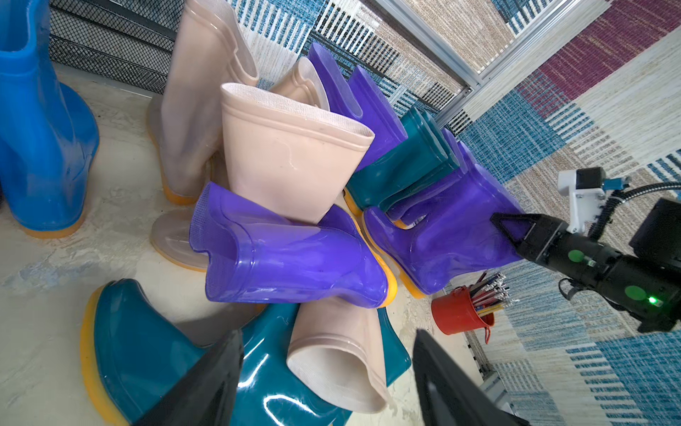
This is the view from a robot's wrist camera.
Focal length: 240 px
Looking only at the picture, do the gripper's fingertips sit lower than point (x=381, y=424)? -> Nope.
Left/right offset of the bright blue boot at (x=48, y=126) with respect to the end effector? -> It comes to 21.9 centimetres left.
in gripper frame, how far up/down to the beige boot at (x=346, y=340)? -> The up/down offset of the beige boot at (x=346, y=340) from the tool axis, in the end effector's frame, is 17.6 centimetres down.
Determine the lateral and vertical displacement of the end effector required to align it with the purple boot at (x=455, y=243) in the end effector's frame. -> The gripper should go 24.9 centimetres right and 18.3 centimetres down.
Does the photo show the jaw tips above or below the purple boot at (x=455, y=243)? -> In the photo, the jaw tips are below the purple boot at (x=455, y=243).
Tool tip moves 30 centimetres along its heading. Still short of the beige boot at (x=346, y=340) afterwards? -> Nope.
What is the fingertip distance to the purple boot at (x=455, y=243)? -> I'd put it at 44.9 centimetres.
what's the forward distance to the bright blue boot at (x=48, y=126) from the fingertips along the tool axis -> 12.9 centimetres in the pointing direction.
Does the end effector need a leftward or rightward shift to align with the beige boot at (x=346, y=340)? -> Pretty sure it's right.
